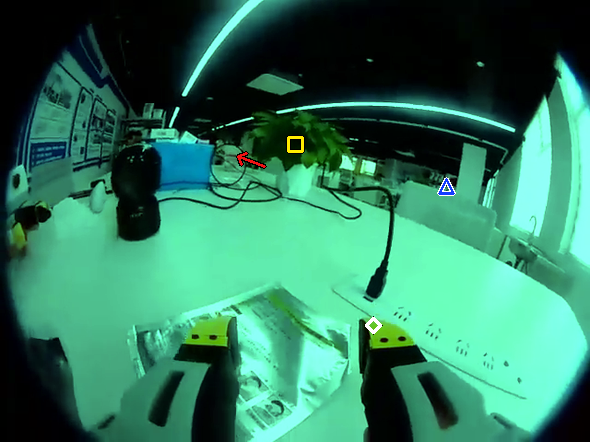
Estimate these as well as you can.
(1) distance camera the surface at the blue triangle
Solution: 4030 mm.
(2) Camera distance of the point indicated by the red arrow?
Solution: 1132 mm.
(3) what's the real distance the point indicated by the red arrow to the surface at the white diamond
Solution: 1250 mm.
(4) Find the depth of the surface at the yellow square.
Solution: 583 mm.
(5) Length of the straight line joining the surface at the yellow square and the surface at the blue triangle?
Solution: 5076 mm.
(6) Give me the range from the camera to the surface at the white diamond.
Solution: 89 mm.
